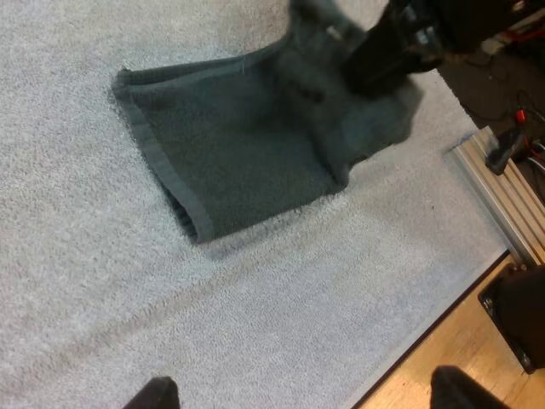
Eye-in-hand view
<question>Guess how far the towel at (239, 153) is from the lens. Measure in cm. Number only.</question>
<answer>42.0</answer>
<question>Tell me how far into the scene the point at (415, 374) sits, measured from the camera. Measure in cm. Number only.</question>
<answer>43.4</answer>
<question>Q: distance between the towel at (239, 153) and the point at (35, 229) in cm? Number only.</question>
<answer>16.4</answer>
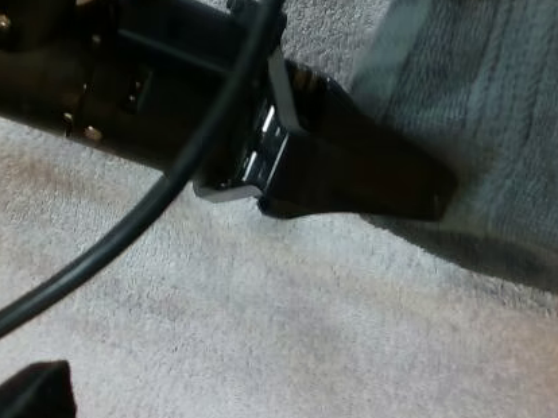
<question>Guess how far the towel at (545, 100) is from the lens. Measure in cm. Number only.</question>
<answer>34.2</answer>
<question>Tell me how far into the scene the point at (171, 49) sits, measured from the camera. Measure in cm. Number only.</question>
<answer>26.1</answer>
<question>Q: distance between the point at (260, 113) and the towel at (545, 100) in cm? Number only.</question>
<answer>14.3</answer>
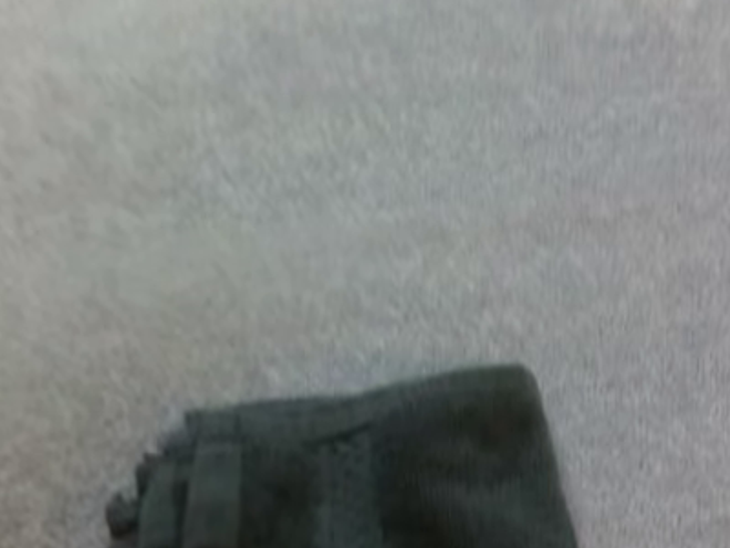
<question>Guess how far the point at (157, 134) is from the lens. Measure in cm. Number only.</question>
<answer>44.1</answer>
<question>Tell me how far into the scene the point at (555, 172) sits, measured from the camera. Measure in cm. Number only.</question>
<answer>42.1</answer>
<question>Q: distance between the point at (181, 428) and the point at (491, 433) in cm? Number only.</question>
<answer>10.6</answer>
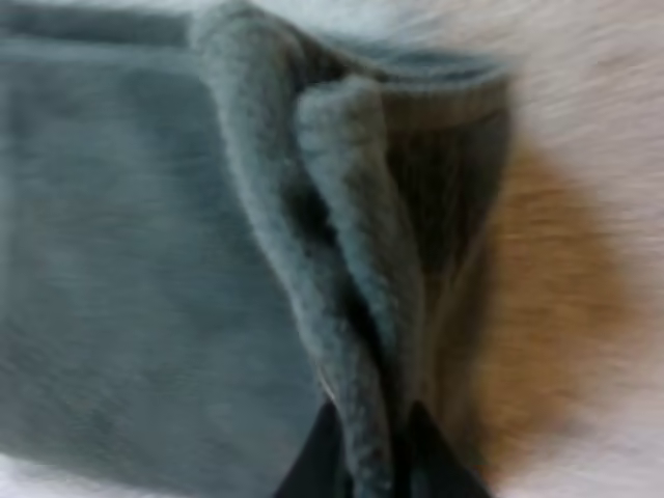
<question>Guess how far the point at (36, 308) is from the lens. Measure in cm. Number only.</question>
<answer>17.8</answer>
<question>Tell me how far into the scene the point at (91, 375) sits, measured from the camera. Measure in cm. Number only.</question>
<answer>17.8</answer>
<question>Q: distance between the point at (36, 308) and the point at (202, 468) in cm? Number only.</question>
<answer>6.5</answer>
